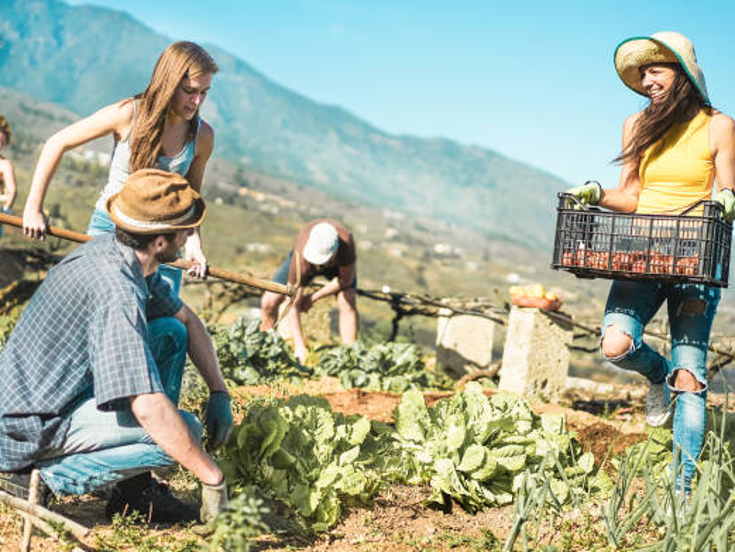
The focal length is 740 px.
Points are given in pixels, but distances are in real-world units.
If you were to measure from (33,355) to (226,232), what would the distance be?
44150mm

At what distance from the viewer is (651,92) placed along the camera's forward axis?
139 inches

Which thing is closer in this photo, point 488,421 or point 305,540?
point 305,540

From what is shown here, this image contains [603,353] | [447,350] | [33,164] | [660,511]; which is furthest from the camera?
[33,164]

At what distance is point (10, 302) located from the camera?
9.21 m

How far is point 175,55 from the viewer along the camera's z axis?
3409 mm

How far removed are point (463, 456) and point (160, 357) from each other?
1.50 metres

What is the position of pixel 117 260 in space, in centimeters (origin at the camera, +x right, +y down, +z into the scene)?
(-88, -5, 260)

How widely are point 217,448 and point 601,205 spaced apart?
2181 millimetres

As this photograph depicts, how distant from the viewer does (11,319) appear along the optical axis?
7.89 meters

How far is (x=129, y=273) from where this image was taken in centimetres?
260

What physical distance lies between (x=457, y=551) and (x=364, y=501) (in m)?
0.56

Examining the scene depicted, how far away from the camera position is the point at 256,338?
619 cm

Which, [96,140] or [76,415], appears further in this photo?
[96,140]

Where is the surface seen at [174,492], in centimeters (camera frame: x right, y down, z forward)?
(-89, 99, 341)

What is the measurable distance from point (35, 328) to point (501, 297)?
583 cm

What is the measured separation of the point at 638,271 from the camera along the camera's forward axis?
10.6 ft

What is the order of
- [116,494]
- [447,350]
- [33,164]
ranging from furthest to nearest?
[33,164], [447,350], [116,494]

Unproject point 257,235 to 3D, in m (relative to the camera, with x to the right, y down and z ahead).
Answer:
(-7.15, -2.66, 48.29)

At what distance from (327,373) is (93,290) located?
13.6 ft

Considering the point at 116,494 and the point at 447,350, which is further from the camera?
the point at 447,350

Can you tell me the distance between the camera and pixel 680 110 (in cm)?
342

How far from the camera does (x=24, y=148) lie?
2349 inches
